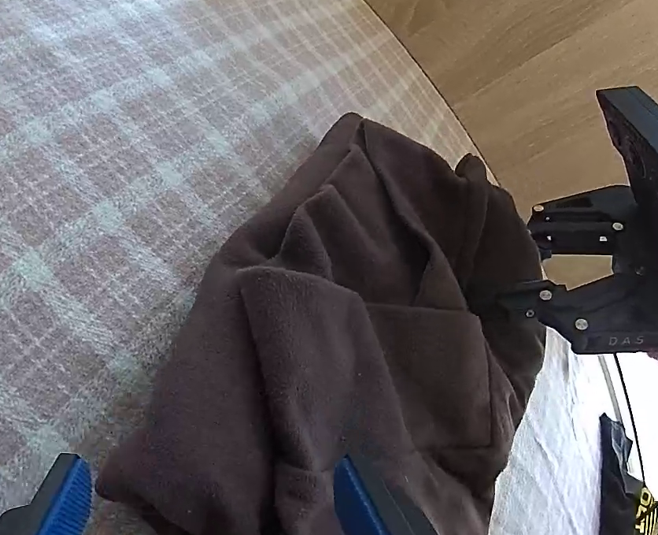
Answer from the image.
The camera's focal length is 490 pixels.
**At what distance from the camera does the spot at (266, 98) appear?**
25.5 centimetres.

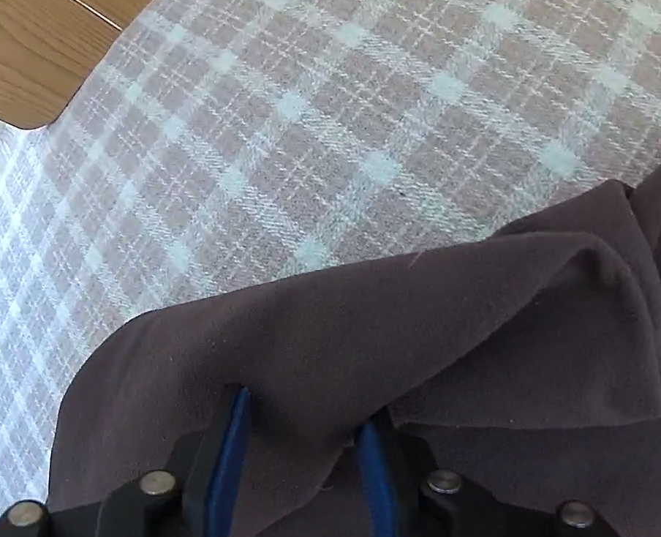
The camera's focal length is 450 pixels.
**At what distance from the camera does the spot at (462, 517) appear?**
6.9 centimetres.

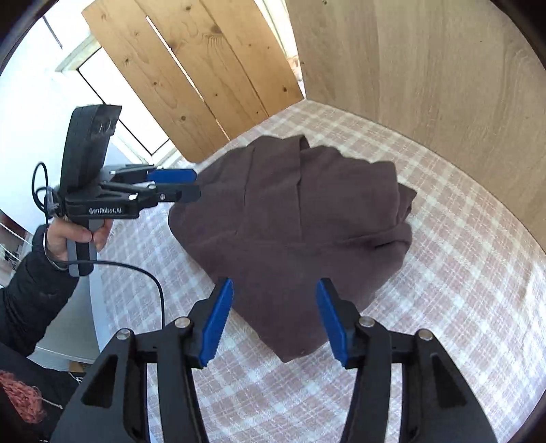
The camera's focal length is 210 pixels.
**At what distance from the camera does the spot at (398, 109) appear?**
19.3 centimetres.

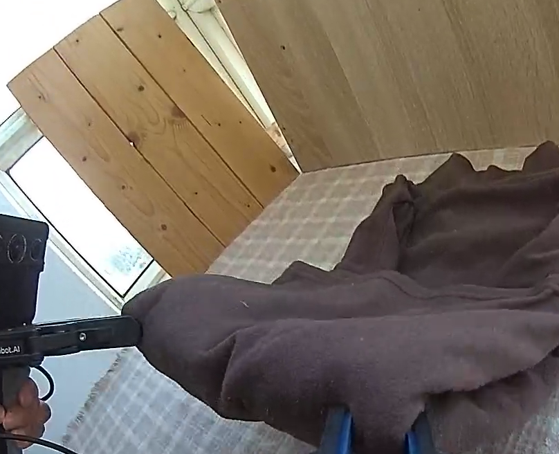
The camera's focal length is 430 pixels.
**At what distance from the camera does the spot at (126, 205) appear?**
57.3 centimetres.

